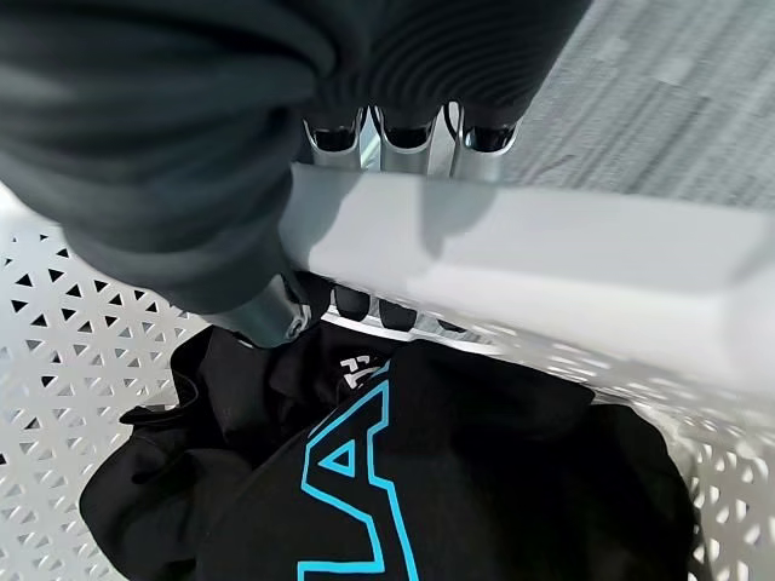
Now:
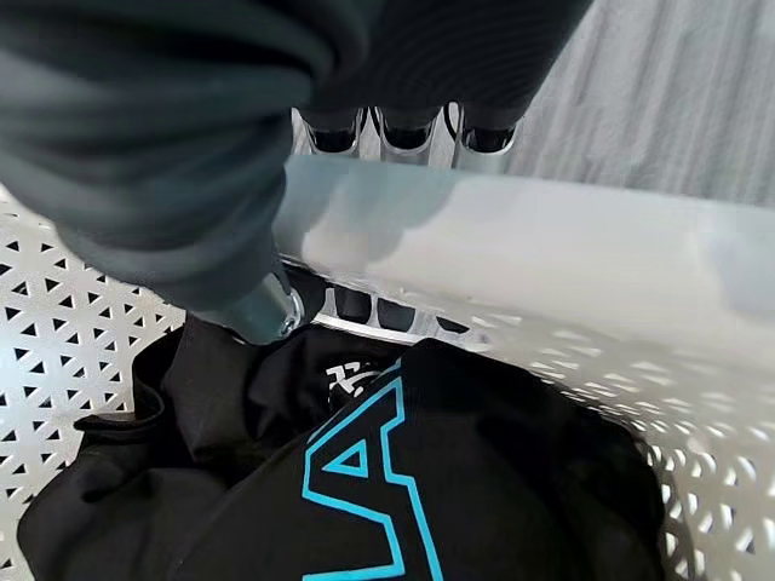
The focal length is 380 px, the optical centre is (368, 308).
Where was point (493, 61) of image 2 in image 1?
on the gripper
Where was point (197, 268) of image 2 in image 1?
on the gripper
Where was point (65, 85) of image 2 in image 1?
on the gripper
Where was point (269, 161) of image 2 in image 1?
on the gripper
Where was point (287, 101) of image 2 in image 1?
on the gripper
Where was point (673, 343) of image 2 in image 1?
moved
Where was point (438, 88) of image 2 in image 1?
on the gripper
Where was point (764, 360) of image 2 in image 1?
out of view
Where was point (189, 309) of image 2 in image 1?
on the gripper
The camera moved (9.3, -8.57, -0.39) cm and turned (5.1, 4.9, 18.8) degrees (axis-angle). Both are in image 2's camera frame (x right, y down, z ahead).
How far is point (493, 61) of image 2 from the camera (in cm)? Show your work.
In image 1: it moves with the camera, so can't triangulate
Depth by eye ≈ 6.0 cm
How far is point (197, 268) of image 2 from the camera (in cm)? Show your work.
In image 1: it moves with the camera, so can't triangulate
Depth by eye ≈ 7.1 cm
